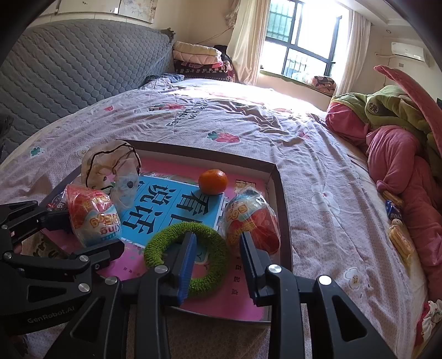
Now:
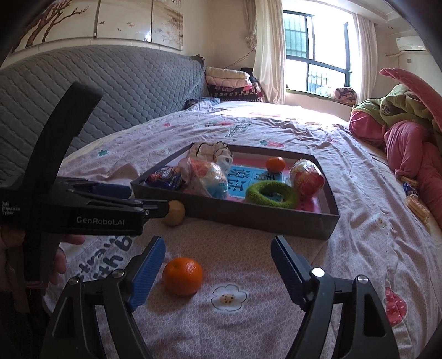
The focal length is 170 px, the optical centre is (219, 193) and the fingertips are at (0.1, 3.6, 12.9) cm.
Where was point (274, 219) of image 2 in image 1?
[174, 315]
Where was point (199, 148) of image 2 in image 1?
[92, 162]
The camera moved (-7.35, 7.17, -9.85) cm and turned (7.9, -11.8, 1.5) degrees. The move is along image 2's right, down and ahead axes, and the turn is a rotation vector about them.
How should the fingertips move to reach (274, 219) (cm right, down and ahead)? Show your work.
Same point in image 1: (174, 315)
Lens distortion: too large to triangulate
Depth by eye ≈ 19.0 cm
Right of the camera ≈ 6.4 cm
Down from the camera ≈ 3.1 cm
From the fingertips = (right, down, depth) − fingertips = (6.4, 3.1, 19.0) − (0.1, 3.6, 12.9) = (6.3, -0.5, 6.1) cm
Would the fingertips close on that exact spot? no
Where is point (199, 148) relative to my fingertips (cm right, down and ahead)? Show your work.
Same point in image 1: (92, 162)
Lens distortion: too large to triangulate
Depth by eye ≈ 30.4 cm
Right of the camera ≈ -3.7 cm
Down from the camera ≈ -8.2 cm
From the fingertips = (right, down, depth) − fingertips = (-3.7, -8.2, 30.4) − (0.1, 3.6, 12.9) = (-3.8, -11.8, 17.5) cm
Would the fingertips close on that exact spot? no
